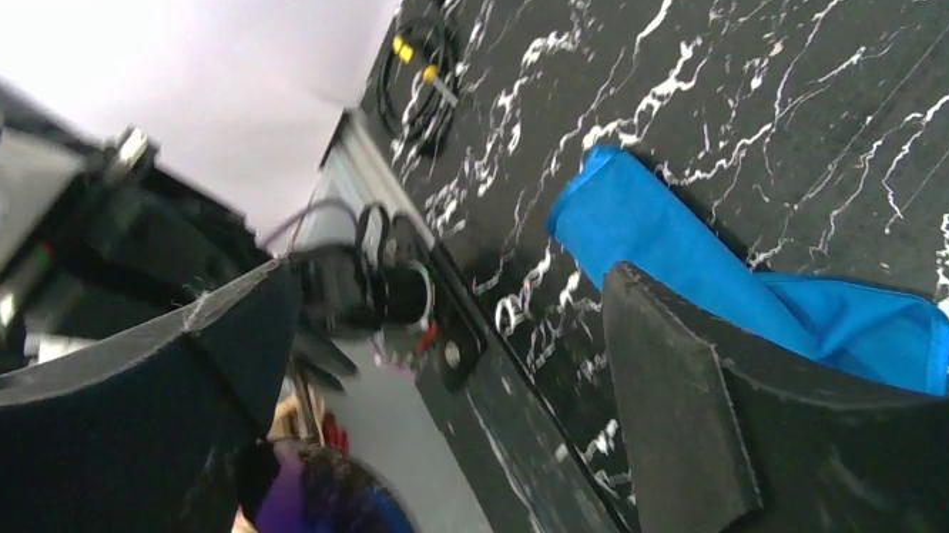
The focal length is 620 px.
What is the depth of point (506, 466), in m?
0.52
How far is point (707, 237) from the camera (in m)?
0.37
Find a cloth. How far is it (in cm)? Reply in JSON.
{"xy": [871, 329], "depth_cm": 30.9}
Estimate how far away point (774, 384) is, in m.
0.07
